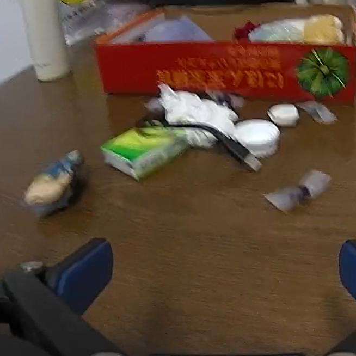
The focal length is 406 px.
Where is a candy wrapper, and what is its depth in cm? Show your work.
Location: (300, 189)
Edge pixels: (271, 205), (329, 176)
Apparent size = sqrt((329 - 271)**2 + (205 - 176)**2) = 65 px
True size ~ 5.1 cm
Distance from the camera = focal length * true size / apparent size = 406 * 5.1 / 65 = 31.9 cm
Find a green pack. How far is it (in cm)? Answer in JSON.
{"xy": [145, 151], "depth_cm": 34.6}
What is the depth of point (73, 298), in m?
0.100
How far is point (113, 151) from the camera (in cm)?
35.1
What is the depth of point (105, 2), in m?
0.758
